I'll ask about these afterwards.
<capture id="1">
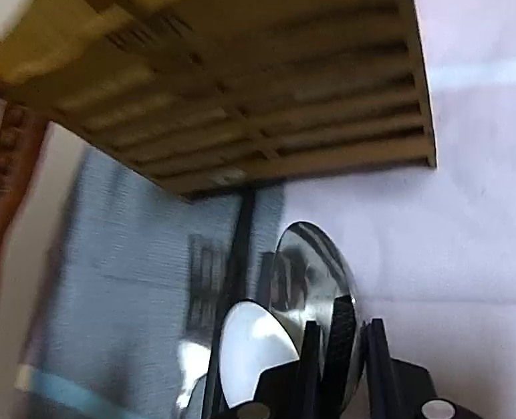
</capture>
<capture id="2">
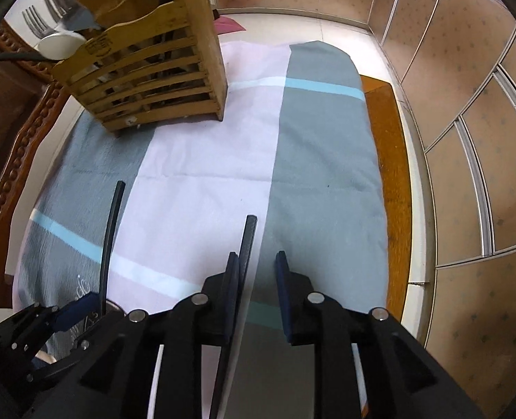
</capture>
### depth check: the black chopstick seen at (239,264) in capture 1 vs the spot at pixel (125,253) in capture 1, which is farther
the spot at pixel (125,253) in capture 1

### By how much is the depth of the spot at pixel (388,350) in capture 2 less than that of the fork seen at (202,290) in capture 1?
15.7 centimeters

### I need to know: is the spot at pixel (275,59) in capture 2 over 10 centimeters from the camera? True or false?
true

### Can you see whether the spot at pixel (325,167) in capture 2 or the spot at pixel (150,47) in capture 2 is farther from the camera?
the spot at pixel (325,167) in capture 2

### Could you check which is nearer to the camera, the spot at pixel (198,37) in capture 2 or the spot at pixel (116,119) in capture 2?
the spot at pixel (198,37) in capture 2

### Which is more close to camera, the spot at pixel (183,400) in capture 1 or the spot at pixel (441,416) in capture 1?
the spot at pixel (441,416) in capture 1

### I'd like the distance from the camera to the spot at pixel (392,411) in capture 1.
about 6.9 centimeters

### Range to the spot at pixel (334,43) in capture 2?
about 87.3 centimeters

